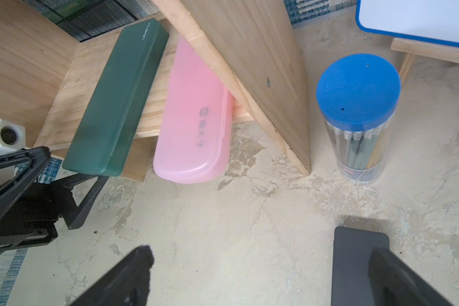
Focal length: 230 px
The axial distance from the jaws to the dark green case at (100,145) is 16.0 centimeters.
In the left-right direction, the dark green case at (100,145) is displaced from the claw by 18.0 centimeters to the left.
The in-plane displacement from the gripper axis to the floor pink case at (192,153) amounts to 6.2 centimeters to the left and 2.0 centimeters down.
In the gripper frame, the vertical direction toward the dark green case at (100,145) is down.
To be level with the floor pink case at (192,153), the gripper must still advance 11.2 centimeters.
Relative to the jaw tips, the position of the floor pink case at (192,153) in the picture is higher.
